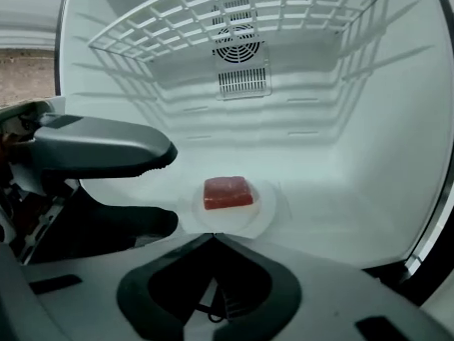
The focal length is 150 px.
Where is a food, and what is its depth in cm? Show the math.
Location: (224, 191)
Edge pixels: (203, 194), (250, 189)
Apparent size = √((250 - 203)² + (194 - 189)²) = 47 px
Actual size ≈ 6.4 cm
Distance from the camera = focal length · actual size / apparent size = 150 · 6.4 / 47 = 20.4 cm
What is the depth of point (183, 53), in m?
0.27
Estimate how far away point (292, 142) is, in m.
0.27
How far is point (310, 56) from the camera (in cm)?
20.9
